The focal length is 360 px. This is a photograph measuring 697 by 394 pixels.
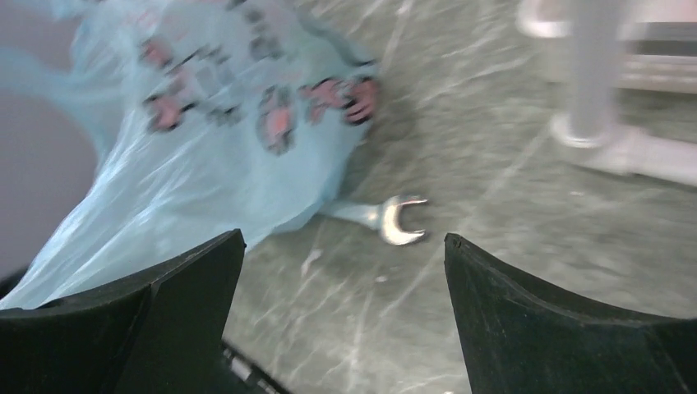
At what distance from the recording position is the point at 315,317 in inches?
13.70

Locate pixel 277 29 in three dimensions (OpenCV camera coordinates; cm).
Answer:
(-5.5, -11.8, 25.1)

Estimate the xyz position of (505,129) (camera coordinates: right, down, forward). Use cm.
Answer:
(12.7, -5.6, 30.1)

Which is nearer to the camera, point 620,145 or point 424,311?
point 620,145

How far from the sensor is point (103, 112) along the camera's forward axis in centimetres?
34.3

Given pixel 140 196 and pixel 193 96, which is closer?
pixel 140 196

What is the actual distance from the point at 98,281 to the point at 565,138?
0.886 ft

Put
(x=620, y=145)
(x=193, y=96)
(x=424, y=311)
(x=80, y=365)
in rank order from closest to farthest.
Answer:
(x=80, y=365)
(x=193, y=96)
(x=620, y=145)
(x=424, y=311)

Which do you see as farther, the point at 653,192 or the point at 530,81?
the point at 530,81

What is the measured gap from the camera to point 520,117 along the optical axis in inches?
11.69

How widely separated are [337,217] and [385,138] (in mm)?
94

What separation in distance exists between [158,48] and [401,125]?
224 millimetres

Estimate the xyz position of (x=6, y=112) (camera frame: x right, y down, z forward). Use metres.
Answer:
(-0.545, -0.130, 0.553)

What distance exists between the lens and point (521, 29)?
1.042 feet

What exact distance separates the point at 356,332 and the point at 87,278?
223 millimetres

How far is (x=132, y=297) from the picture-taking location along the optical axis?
2.99 inches

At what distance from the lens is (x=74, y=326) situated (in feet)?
0.20

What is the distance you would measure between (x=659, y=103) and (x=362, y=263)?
0.26 meters

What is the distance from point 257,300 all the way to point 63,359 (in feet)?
1.15

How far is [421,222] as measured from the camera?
0.32 metres

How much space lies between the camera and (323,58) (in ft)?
0.93

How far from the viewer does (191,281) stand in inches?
3.95

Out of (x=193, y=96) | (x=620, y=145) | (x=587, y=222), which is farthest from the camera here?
(x=587, y=222)
